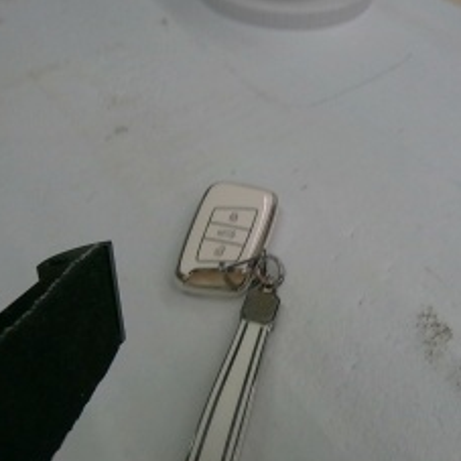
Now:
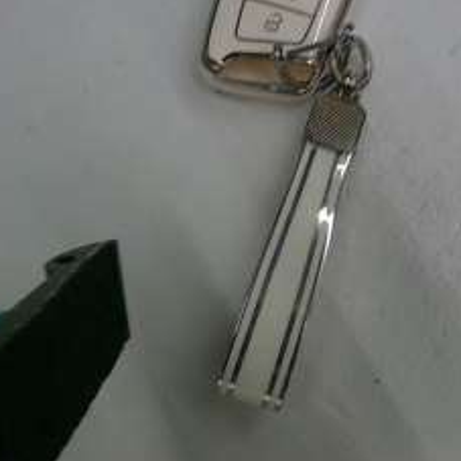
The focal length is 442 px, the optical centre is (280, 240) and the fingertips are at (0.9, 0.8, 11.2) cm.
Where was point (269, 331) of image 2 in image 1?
[214, 446]
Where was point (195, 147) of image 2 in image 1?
[170, 328]
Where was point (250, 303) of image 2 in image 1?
[201, 425]
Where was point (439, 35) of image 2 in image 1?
[326, 251]
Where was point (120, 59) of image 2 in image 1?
[124, 278]
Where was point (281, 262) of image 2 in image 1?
[223, 393]
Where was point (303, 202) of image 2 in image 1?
[239, 356]
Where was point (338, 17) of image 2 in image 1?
[259, 245]
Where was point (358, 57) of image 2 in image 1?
[274, 266]
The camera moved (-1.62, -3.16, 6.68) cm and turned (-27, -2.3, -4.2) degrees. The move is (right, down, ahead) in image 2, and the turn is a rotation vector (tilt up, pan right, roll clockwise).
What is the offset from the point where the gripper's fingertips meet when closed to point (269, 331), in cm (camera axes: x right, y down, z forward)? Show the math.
Match in image 1: (214, 446)
Lens distortion: small
Corrected for the turn = (214, 446) rotated by (27, 2.3, 4.2) degrees = (231, 220)
Disparity in y = 220 − 331 = -111 px
Pixels from centre = 220 − 240 = -20 px
Depth = (focal length × move down − pixels from centre × move ahead) / disparity = (442 × (-3.16) − (-20) × 6.68) / (-111) = (-1396.72 − (-133.6)) / (-111) = -1263.12 / (-111) = 11.4 cm
Right of the camera = (x − centre x) × depth / focal length = (269 − 280) × 11.4 / 442 = -0.3 cm
Down from the camera = (y − centre y) × depth / focal length = (331 − 240) × 11.4 / 442 = 2.3 cm
Offset = (right, down, depth) − fingertips = (-0.3, 2.3, 11.4) − (0.9, 0.8, 11.2) = (-1.2, 1.5, 0.2) cm
If I closed now, would that point be between the fingertips? maybe
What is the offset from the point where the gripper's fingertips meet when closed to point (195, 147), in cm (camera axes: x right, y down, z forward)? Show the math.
Match in image 1: (170, 328)
Lens distortion: small
Corrected for the turn = (170, 328) rotated by (27, 2.3, 4.2) degrees = (188, 108)
Disparity in y = 108 − 147 = -39 px
Pixels from centre = 108 − 240 = -132 px
Depth = (focal length × move down − pixels from centre × move ahead) / disparity = (442 × (-3.16) − (-132) × 6.68) / (-39) = (-1396.72 − (-881.76)) / (-39) = -514.96 / (-39) = 13.2 cm
Right of the camera = (x − centre x) × depth / focal length = (195 − 280) × 13.2 / 442 = -2.5 cm
Down from the camera = (y − centre y) × depth / focal length = (147 − 240) × 13.2 / 442 = -2.8 cm
Offset = (right, down, depth) − fingertips = (-2.5, -2.8, 13.2) − (0.9, 0.8, 11.2) = (-3.4, -3.6, 2.0) cm
If I closed now, would that point be between the fingertips? no
